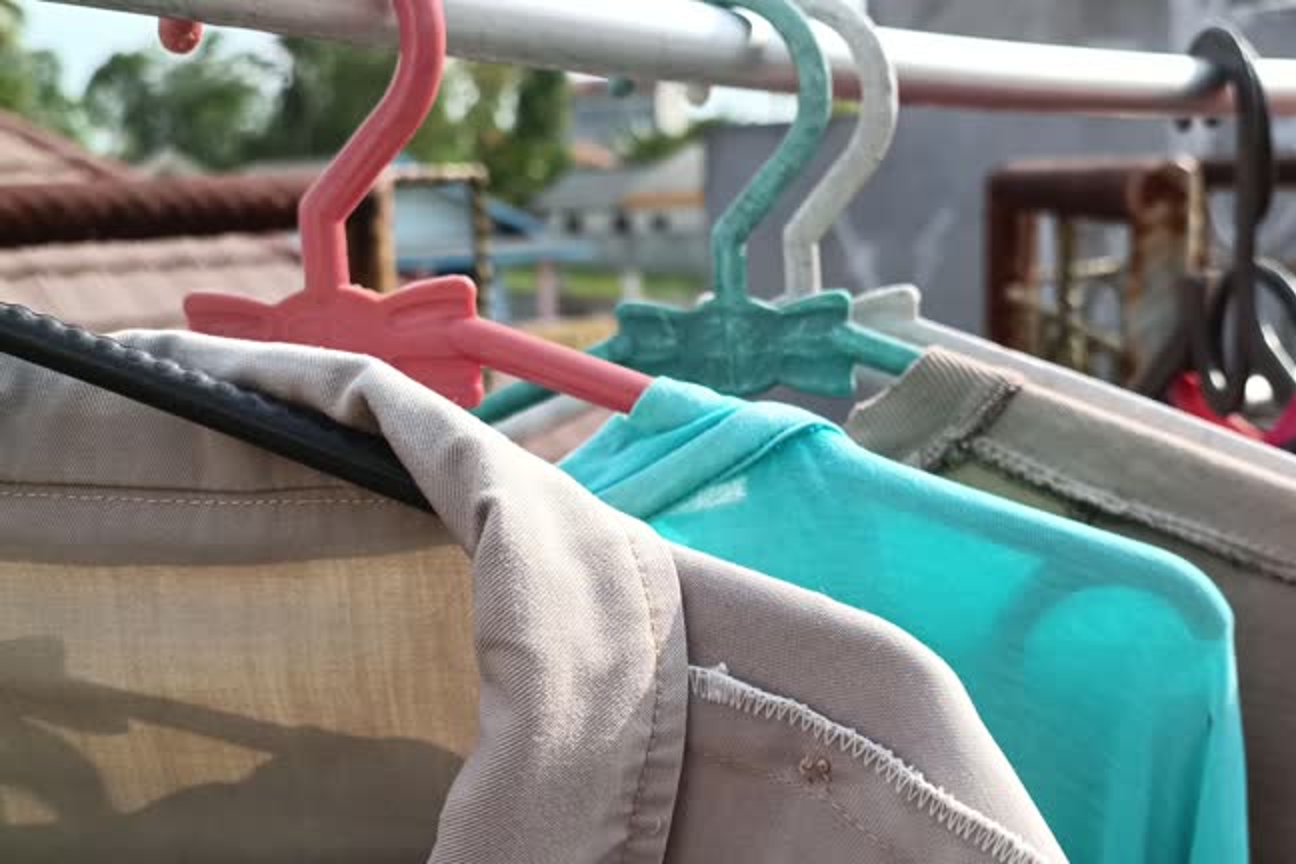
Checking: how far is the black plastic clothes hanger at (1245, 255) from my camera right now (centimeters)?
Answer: 67.4
